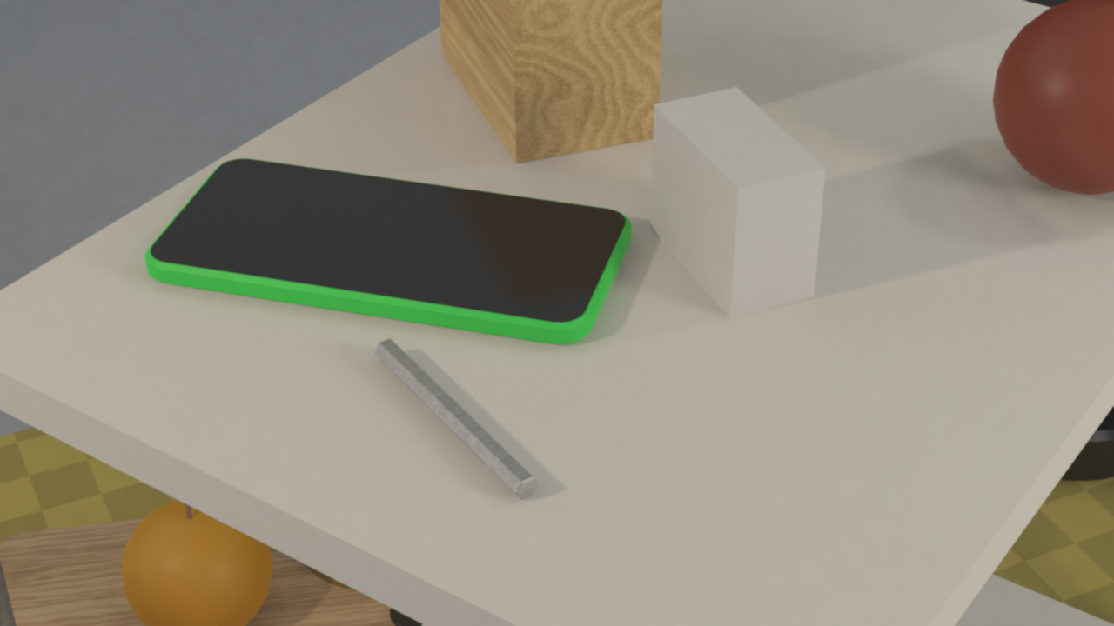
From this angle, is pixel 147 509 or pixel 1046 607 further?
pixel 147 509

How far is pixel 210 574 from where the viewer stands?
34.16 inches

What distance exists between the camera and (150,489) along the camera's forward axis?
1.00 meters

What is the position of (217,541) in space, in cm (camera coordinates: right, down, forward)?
(-16.1, 10.8, 87.5)

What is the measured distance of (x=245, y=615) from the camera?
88.7 cm

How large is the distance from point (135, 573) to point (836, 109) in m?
0.41

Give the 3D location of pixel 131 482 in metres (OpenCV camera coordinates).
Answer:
(-0.233, 0.093, 1.009)

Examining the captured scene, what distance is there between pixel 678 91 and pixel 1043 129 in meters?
0.15

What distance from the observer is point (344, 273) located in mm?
580

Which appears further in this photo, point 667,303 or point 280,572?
point 280,572

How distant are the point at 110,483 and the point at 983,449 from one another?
0.61 metres

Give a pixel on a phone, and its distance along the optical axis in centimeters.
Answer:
(395, 249), 59.1 centimeters

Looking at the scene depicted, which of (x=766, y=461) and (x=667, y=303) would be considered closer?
(x=766, y=461)

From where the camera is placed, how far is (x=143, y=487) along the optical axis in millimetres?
1006

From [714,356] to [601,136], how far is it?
0.13 meters

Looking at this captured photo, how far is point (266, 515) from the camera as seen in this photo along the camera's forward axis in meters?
0.51

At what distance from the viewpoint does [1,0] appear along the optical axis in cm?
305.0

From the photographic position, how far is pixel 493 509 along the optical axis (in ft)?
1.64
